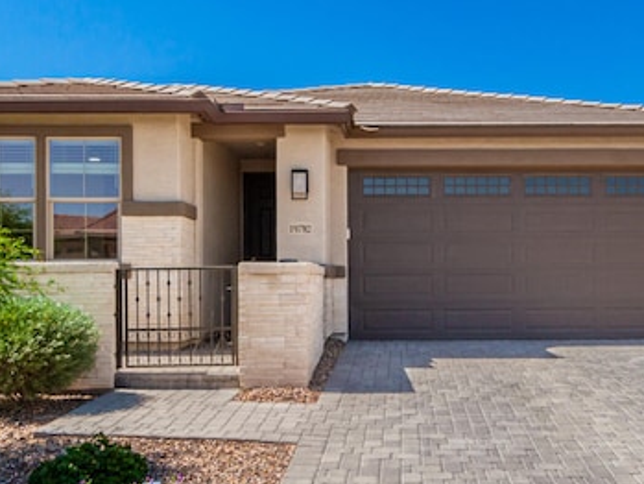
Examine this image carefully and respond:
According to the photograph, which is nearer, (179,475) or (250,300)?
(179,475)

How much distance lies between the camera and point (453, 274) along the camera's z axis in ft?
34.4

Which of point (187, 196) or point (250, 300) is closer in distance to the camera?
point (250, 300)

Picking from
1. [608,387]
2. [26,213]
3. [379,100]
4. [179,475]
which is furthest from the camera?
[379,100]

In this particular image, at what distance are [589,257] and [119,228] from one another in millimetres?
7911

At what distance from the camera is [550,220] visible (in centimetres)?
1036

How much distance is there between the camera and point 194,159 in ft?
32.6

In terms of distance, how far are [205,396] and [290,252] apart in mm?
3442

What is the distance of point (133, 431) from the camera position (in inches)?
218

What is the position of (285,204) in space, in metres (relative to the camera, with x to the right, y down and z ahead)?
(-0.57, -0.61, 9.93)

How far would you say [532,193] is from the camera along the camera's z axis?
10.4m

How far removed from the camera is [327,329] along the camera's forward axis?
9.92 m

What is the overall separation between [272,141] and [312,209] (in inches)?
55.8

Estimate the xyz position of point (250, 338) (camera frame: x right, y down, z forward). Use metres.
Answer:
(-0.83, 1.16, 7.15)

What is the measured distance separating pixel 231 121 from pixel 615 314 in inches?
294

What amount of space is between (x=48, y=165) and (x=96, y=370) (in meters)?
3.76

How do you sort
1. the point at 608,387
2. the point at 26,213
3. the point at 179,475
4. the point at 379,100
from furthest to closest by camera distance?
the point at 379,100, the point at 26,213, the point at 608,387, the point at 179,475

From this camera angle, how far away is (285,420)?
5866 millimetres

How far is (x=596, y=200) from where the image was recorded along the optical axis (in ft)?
33.8

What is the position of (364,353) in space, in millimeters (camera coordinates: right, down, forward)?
(692, 1770, 9312)

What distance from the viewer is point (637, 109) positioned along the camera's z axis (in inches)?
418

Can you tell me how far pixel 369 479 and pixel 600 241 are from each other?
778cm
